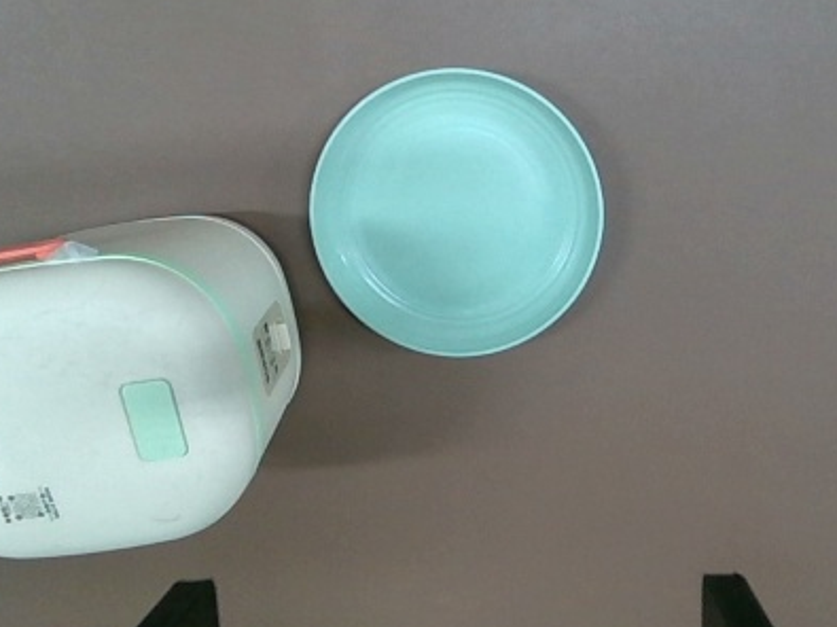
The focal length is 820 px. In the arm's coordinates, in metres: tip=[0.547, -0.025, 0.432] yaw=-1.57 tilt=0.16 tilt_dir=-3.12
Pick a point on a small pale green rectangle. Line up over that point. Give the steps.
Small pale green rectangle: pixel (153, 418)
Spot straight below the gripper: (504, 189)
Gap right in the picture ~ -0.180 m
Gap up in the picture ~ -0.084 m
Picture right, in the arm's axes = (cos(yaw), sin(yaw)) = (cos(-1.57), sin(-1.57)) = (0.001, -1.000)
Picture up, in the arm's axes = (-sin(yaw), cos(yaw)) = (1.000, 0.001)
Move = gap right * picture right + gap up * picture up = -0.180 * (0.001, -1.000) + (-0.084) * (1.000, 0.001) = (-0.084, 0.180) m
New position = tip + move = (0.547, -0.025) + (-0.084, 0.180) = (0.463, 0.155) m
Distance to move = sqrt((-0.084)**2 + 0.180**2) = 0.199 m
Already lined up (within 0.02 m)? 0.199 >= 0.02, so no
